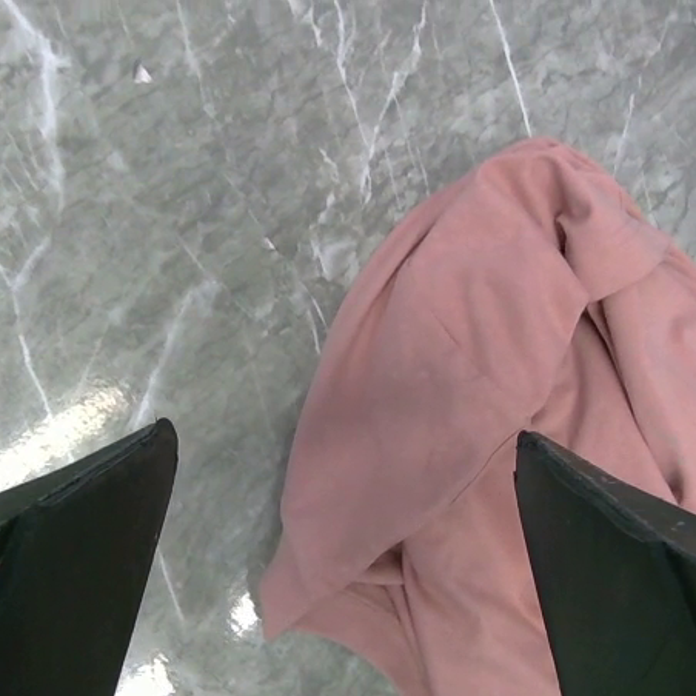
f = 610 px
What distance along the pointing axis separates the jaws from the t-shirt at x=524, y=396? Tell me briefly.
7.9 centimeters forward.

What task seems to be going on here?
Picking up or folding a piece of fabric

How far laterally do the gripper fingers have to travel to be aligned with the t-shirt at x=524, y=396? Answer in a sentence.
I'd say 7.3 centimeters to the right.

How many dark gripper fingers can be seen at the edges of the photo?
There are two dark gripper fingers.

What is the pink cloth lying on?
A grey marble-patterned surface

